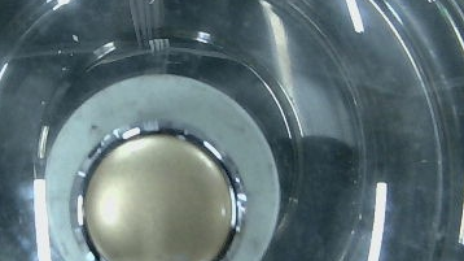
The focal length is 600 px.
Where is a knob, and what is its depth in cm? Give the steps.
Position in the image: (160, 209)
Endpoints: (96, 164), (220, 255)
Size in the image = √((220 − 96)² + (255 − 164)²) = 154 px
Actual size ≈ 3.7 cm
Depth = focal length × actual size ÷ size in the image = 600 × 3.7 ÷ 154 = 14.4 cm
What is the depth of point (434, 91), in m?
0.218
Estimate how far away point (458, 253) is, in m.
0.214
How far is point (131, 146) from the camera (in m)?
0.142
